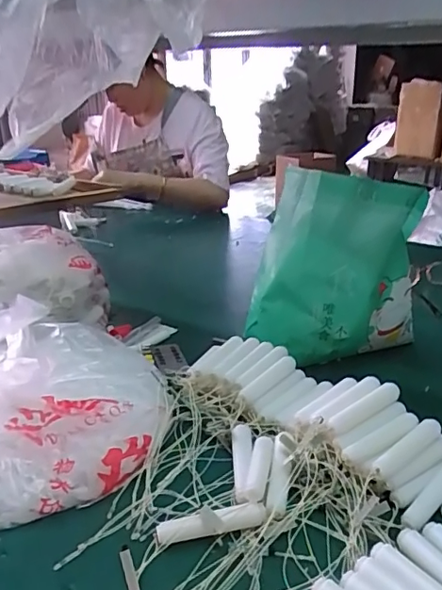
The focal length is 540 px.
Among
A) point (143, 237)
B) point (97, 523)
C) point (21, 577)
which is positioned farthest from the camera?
point (143, 237)

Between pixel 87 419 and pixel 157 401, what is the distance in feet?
0.28

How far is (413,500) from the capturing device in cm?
44.3

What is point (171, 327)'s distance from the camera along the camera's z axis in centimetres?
81.6

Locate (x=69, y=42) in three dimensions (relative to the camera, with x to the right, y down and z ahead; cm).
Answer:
(-16.7, -27.7, 62.5)

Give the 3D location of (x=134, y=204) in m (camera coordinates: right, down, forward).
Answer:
(-0.248, -0.258, 1.578)

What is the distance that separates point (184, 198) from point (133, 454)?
111.0 cm

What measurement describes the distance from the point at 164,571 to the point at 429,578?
0.20 meters

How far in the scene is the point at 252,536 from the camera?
0.42 metres

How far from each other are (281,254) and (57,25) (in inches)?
13.85

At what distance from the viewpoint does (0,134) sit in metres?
0.62

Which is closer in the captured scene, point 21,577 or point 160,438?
point 21,577

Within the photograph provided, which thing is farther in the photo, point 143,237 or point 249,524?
point 143,237

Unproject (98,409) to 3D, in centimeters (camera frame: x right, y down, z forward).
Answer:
(-12.1, 11.4, 52.6)

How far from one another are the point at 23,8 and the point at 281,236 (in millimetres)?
363

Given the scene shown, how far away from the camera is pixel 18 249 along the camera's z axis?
71.2 centimetres

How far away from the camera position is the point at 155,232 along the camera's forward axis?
1382 mm

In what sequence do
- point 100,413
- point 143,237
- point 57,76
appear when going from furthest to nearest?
point 143,237, point 57,76, point 100,413

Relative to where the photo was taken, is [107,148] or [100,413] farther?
[107,148]

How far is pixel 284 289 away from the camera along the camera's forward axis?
2.241 ft

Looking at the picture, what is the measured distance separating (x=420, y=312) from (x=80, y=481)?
564mm

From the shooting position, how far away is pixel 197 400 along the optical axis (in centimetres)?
59.2

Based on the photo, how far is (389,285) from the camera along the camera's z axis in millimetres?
663
